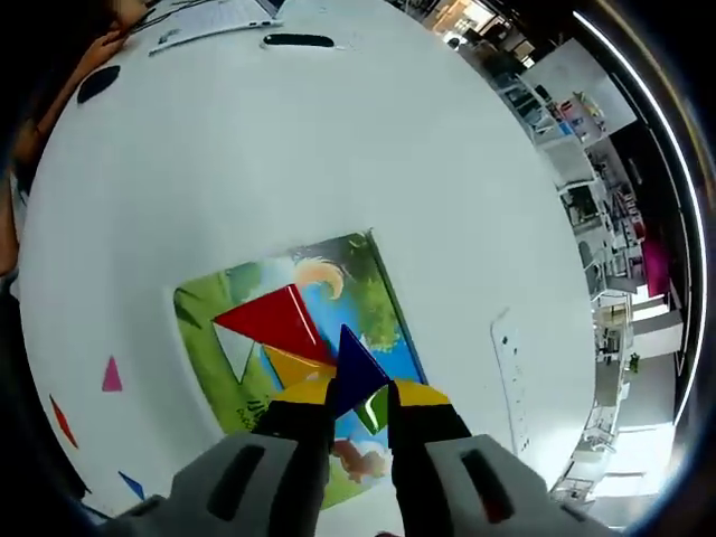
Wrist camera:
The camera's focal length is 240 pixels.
Input: Give me the depth of the point at (407, 300). I need it in millimetres. Use a full sentence.
Output: The camera is separated from the point at (407, 300) by 210 mm.
Input: How far into the scene is the point at (242, 110), counting from the camera? I need it in millimetres. Use a full sentence.
Output: From the viewpoint of this photo, the point at (242, 110) is 186 mm away.
Input: What's nearer the camera in this picture, the point at (511, 142) or the point at (404, 99)? Use a full sentence.
Output: When the point at (511, 142) and the point at (404, 99) are compared by distance to the camera, the closer is the point at (404, 99).
